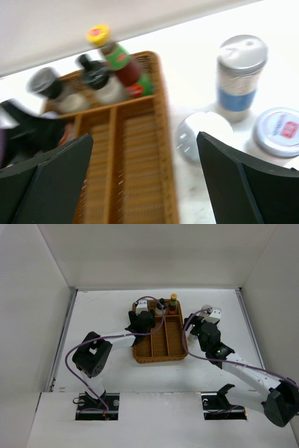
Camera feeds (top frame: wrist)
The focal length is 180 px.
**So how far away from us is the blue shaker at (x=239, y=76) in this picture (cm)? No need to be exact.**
Around 23 centimetres

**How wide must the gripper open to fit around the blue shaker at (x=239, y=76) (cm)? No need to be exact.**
Around 6 centimetres

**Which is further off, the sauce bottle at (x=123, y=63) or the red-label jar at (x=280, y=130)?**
The sauce bottle

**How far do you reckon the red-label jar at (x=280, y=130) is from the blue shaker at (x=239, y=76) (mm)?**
Around 81 millimetres

